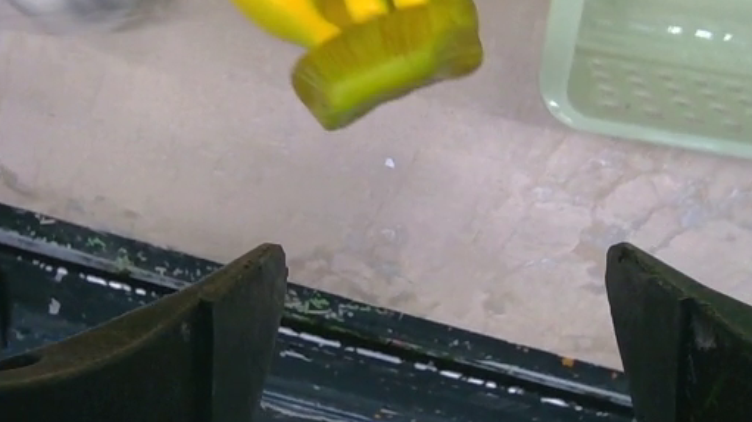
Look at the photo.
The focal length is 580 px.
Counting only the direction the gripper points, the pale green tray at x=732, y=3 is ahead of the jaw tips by 14.1 cm.
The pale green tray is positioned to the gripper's right.
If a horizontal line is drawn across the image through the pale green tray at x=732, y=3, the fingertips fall below it.
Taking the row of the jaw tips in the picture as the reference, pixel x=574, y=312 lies below it.
